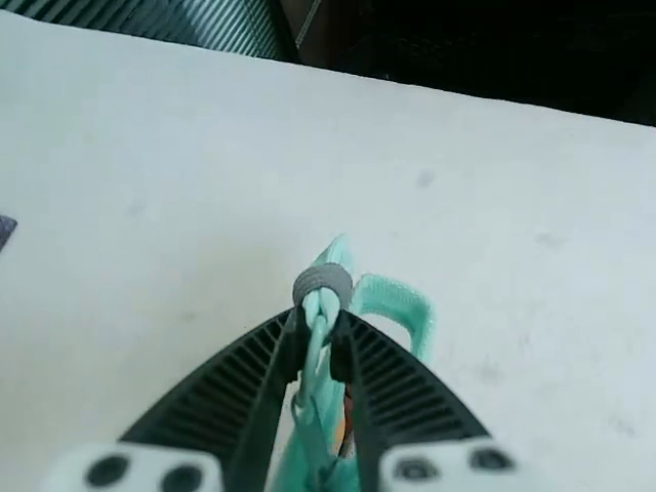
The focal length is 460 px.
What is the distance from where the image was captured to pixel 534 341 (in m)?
0.334

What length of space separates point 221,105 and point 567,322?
1.248 feet

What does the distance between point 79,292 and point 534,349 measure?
37.1 centimetres

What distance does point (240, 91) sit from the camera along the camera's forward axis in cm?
48.8

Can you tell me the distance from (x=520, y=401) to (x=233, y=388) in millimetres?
274

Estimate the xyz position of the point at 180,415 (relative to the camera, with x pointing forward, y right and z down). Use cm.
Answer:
(8.9, -3.0, 3.2)

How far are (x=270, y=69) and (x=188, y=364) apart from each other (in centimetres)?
31.7

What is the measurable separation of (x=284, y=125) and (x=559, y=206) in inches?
10.36

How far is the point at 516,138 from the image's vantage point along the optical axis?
1.366 ft

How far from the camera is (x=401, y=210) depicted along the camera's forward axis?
39.9 cm

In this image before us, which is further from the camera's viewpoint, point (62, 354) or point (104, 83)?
point (104, 83)

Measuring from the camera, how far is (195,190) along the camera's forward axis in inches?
17.19

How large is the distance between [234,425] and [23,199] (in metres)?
0.475

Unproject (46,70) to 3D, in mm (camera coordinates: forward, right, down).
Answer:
(542, -342, -207)

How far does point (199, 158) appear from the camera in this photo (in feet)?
1.487

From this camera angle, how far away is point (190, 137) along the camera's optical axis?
18.38 inches

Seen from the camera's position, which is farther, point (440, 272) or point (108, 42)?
point (108, 42)

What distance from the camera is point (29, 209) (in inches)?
17.69

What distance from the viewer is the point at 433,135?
43.1cm

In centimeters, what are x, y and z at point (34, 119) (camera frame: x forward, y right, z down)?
(50.7, -33.3, -13.9)

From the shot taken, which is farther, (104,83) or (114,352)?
(104,83)
